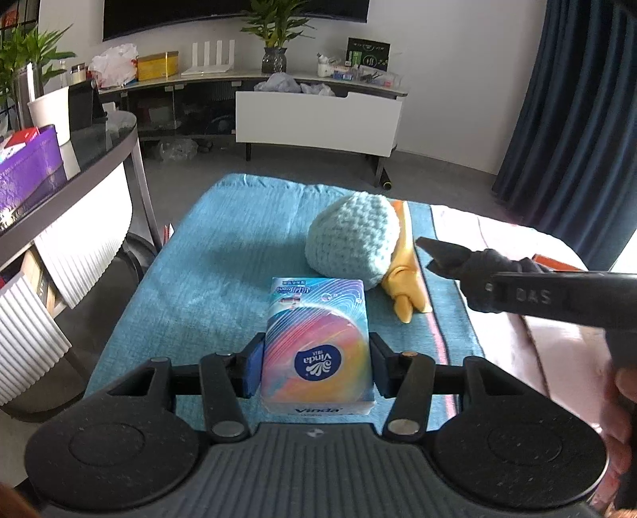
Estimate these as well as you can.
measured depth of point <523, 327>: 22.6 cm
sensor-to-point <423, 63> distance: 109.8 cm
depth reading for point <202, 262>: 25.0 cm
far object point <433, 347> vs point <279, 84>: point <279, 84>
sensor-to-point <331, 34> distance: 103.0 cm
